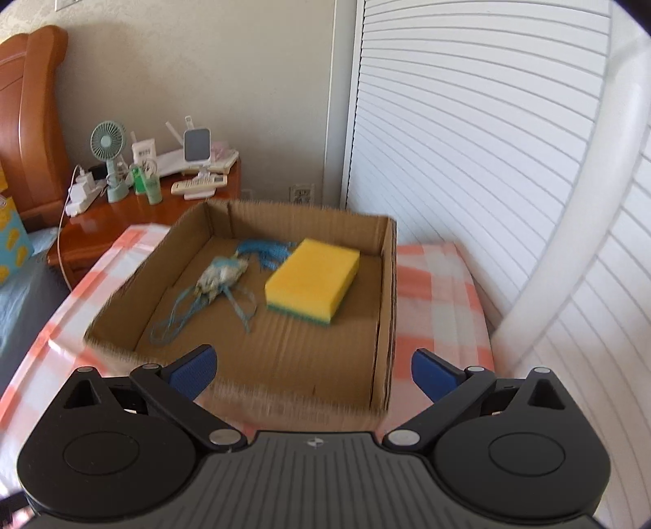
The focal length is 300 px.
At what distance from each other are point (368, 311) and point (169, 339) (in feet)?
0.669

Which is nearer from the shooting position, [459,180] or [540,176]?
[540,176]

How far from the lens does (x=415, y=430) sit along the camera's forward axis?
64 millimetres

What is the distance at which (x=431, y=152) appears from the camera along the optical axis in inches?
18.05

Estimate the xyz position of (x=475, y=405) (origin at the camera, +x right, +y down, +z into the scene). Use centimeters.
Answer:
(4.7, 3.8, 7.6)

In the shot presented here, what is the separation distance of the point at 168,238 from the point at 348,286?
207 mm

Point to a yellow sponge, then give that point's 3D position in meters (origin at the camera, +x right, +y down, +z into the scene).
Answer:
(313, 278), at (-0.003, 0.000, 0.302)

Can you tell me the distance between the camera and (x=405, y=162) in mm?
557

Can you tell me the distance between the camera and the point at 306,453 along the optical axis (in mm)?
56

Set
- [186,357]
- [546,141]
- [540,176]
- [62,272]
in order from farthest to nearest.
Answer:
[62,272] > [540,176] > [546,141] > [186,357]

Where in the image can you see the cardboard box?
[383, 318]

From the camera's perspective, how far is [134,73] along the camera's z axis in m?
0.590

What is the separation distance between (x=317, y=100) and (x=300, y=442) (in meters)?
0.915

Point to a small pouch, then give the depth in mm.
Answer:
(222,274), 316 mm

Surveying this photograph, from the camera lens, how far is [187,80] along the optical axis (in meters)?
0.658

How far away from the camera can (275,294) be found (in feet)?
0.968

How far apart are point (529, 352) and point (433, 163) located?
0.339 meters

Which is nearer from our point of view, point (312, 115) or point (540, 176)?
point (540, 176)

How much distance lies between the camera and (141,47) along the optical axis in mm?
544

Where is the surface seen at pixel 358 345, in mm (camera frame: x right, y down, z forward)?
(39, 63, 278)
